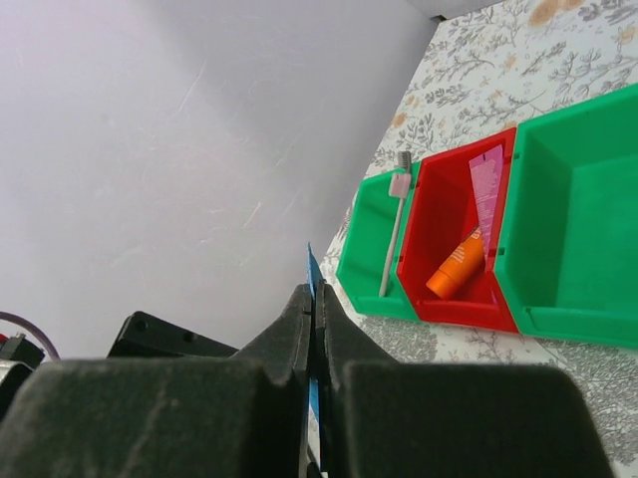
Input: Tell me how far into the scene the surface at (x=64, y=208) sits, measured from the camera.
Options: 979 mm | 613 mm | 1564 mm
Output: 613 mm
Input: Tell me how far into the scene the surface at (x=262, y=170) sits, measured from the camera.
Options: 155 mm | 332 mm | 711 mm | 1520 mm
Output: 711 mm
Input: Tell me how far into the scene the surface at (x=329, y=146) sits, measured from the camera.
Options: 743 mm | 1606 mm
Output: 743 mm
Input: Tell me how far into the scene the surface at (x=157, y=161) sits, measured from the camera.
Options: 325 mm | 643 mm | 1273 mm
Output: 643 mm
Input: Tell me how far into the scene the surface at (x=434, y=133) sits, measured from the camera.
Options: 1212 mm | 2497 mm | 588 mm
Output: 588 mm
Input: Tell me how far into the scene the surface at (x=259, y=261) sits, measured from the camera.
Options: 758 mm | 1336 mm | 4148 mm | 2354 mm
Output: 758 mm
Input: Judging from the image, how far is the surface at (x=14, y=101) from the surface at (x=262, y=170)?
Options: 375 mm | 244 mm
Output: 375 mm
